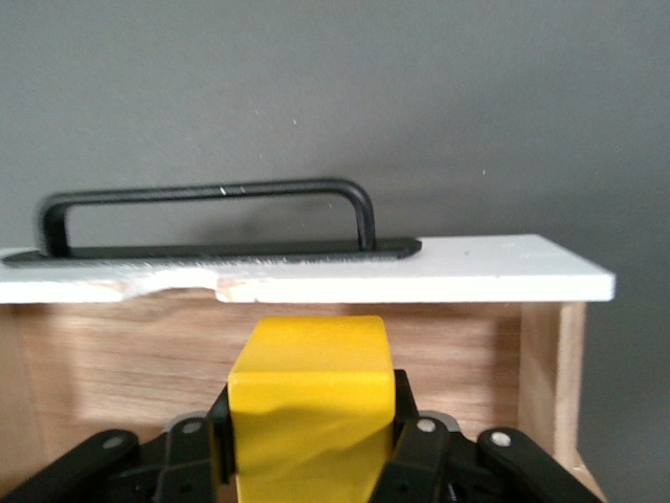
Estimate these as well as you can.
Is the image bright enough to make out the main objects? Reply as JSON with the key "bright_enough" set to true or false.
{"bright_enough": true}
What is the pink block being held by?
The block is yellow; black gripper fingers hold it.
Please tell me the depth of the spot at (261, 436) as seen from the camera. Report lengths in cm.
12.4 cm
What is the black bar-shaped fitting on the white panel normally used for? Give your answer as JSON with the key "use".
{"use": "gripping to pull something open"}
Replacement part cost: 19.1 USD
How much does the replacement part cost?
The replacement part costs 19.1 USD.
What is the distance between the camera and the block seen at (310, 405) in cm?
12.2 cm
